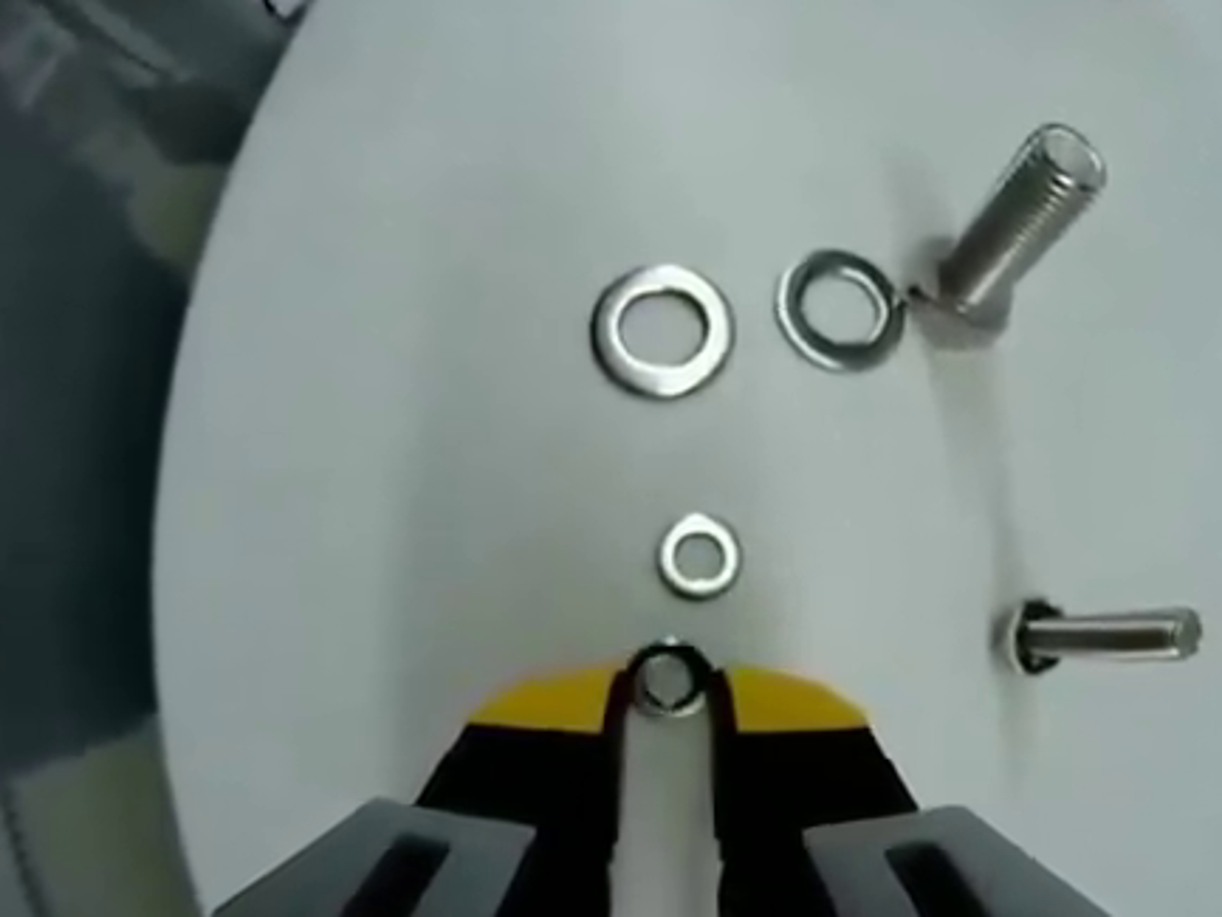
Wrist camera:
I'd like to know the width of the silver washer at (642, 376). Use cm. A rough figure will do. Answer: Somewhere near 3 cm.
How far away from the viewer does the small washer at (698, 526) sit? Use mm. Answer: Estimated at 133 mm.
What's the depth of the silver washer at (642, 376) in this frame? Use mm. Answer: It's roughly 144 mm from the lens.
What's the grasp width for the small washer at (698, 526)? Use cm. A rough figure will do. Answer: Somewhere near 2 cm.
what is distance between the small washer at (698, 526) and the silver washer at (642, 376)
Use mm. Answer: They're about 38 mm apart.
